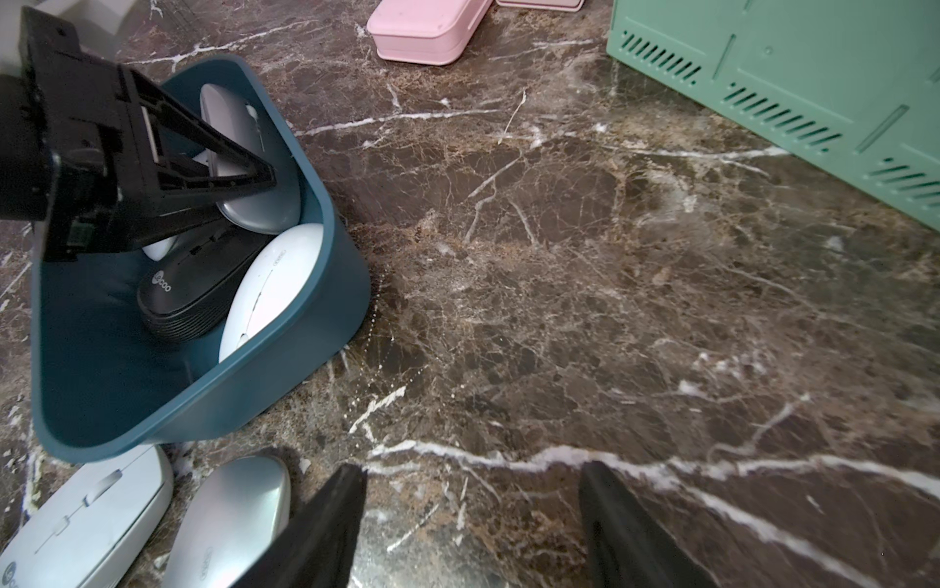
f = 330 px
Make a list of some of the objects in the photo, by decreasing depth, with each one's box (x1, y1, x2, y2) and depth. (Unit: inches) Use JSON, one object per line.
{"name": "pink case", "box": [367, 0, 493, 65], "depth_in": 10.5}
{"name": "white computer mouse", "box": [142, 150, 210, 261], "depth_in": 9.5}
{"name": "black computer mouse", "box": [137, 220, 273, 343], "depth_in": 8.3}
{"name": "white computer mouse", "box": [219, 223, 324, 362], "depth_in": 7.6}
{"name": "blue plastic bin", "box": [31, 56, 370, 463], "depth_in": 6.8}

